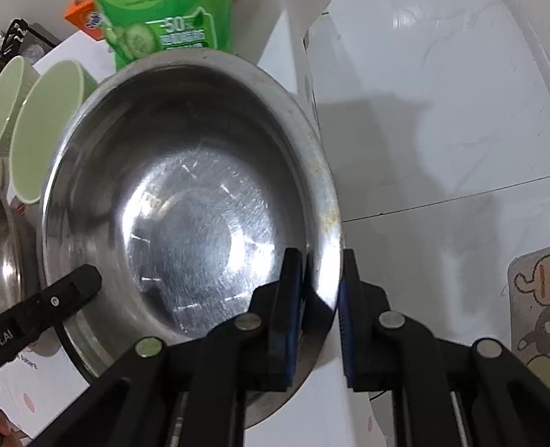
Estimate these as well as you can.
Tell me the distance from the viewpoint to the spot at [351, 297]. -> 0.090 m
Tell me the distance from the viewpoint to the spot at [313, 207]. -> 0.105 m
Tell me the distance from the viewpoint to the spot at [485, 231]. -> 0.746 m
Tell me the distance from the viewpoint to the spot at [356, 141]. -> 0.871 m
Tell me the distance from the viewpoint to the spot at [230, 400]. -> 0.058 m
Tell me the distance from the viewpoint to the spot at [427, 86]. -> 0.814 m
